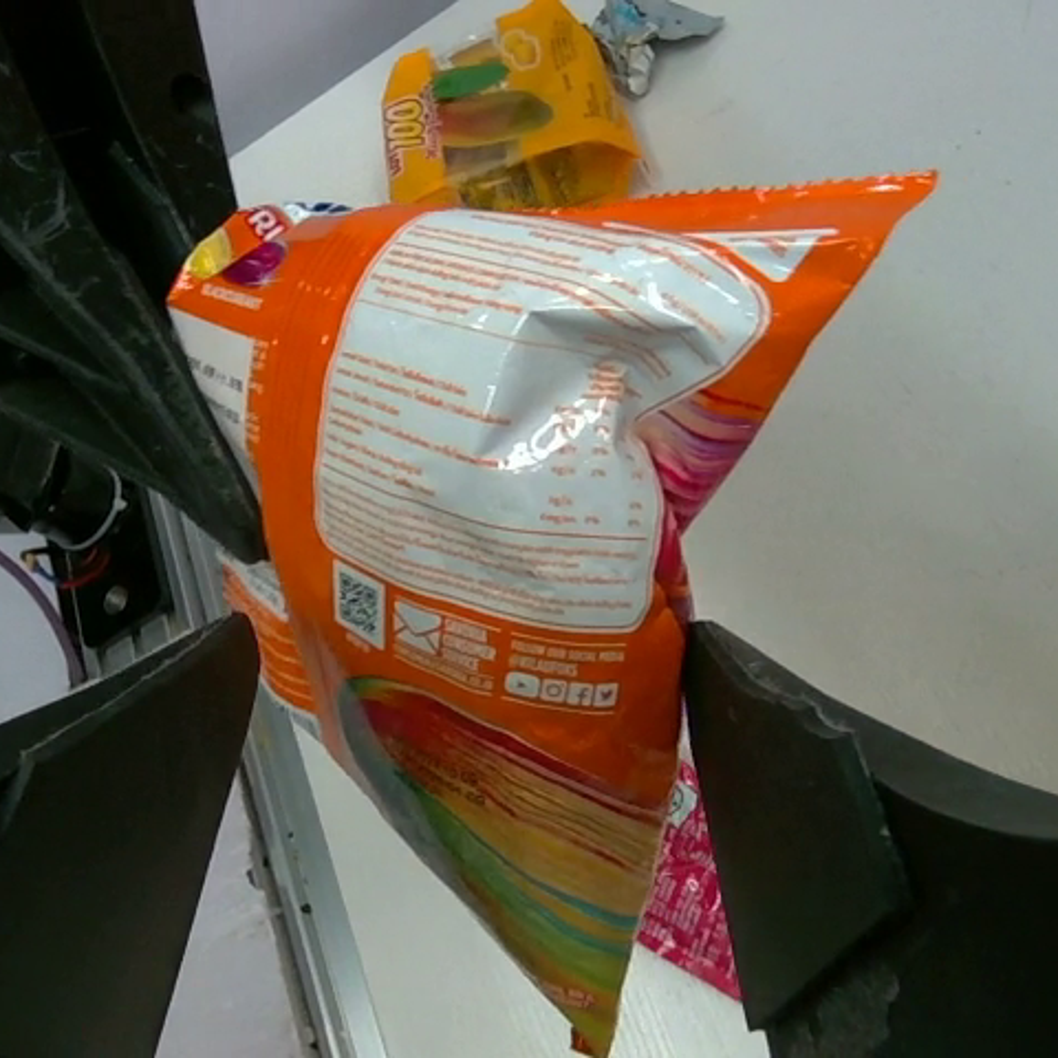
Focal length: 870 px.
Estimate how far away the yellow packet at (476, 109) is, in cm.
57.6
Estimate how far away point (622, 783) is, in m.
0.126
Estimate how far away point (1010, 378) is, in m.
0.432
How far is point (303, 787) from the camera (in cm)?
49.7
